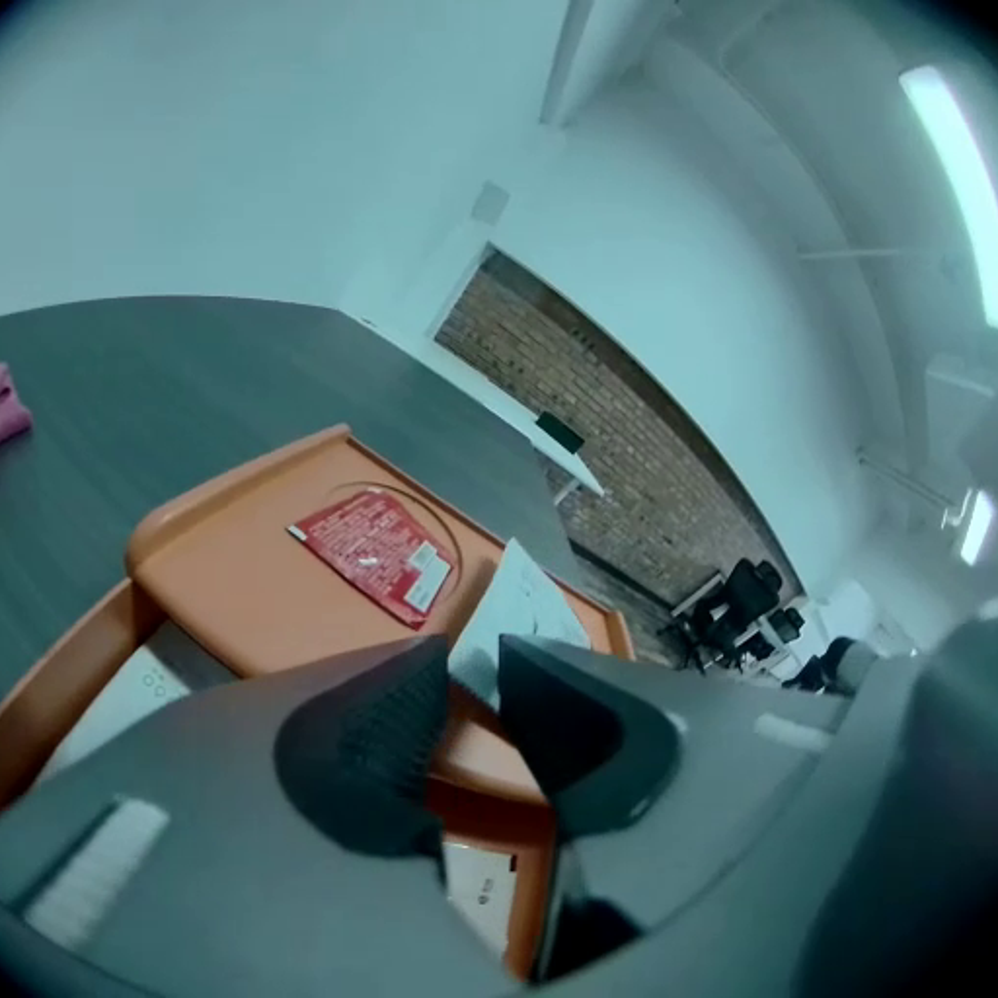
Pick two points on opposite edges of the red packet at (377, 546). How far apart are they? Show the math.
Real size ~ 6.5 cm
Edges: (332, 507), (437, 597)
Size in pixels = sqrt((437 - 332)**2 + (597 - 507)**2) = 138 px
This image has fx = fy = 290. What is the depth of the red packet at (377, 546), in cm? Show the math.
Depth = focal length * real size / size in pixels = 290 * 6.5 / 138 = 13.7 cm
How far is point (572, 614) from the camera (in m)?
0.165
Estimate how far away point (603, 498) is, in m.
2.075
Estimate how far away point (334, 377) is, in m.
0.420
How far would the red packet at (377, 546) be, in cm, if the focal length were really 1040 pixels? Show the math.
Depth = focal length * real size / size in pixels = 1040 * 6.5 / 138 = 49.0 cm
